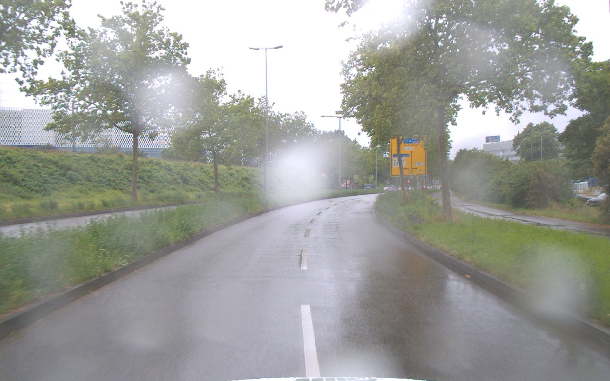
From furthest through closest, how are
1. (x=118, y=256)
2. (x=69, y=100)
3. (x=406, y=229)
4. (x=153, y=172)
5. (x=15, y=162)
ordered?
1. (x=153, y=172)
2. (x=15, y=162)
3. (x=69, y=100)
4. (x=406, y=229)
5. (x=118, y=256)

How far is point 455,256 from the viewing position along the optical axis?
1049cm

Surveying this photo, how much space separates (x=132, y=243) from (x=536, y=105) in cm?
1488

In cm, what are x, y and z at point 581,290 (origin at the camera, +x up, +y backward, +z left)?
(-114, -597, -316)

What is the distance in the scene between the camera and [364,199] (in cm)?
4221

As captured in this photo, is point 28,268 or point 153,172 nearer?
point 28,268

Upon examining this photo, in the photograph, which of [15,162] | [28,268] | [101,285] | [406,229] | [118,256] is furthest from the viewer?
[15,162]

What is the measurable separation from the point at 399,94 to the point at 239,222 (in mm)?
8718

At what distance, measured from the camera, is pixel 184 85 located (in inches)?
1438

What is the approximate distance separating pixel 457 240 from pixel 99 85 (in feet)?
86.2

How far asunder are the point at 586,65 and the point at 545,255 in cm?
963

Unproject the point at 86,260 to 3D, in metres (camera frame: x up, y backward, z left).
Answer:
(-1.07, -7.90, 3.44)

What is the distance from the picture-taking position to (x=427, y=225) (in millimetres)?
16523

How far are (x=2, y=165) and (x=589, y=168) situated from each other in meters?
49.5

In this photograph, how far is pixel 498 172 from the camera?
39.6m

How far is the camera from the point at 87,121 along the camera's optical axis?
32.1 metres

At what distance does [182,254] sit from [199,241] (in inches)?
102

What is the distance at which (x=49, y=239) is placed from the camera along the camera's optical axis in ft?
26.3

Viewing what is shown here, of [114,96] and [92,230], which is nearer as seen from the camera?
[92,230]

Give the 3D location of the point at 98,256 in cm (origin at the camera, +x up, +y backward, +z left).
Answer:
(-105, -819, 339)

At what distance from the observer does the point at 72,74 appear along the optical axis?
1288 inches

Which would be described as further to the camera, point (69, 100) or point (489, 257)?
point (69, 100)

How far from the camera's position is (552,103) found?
16.2m
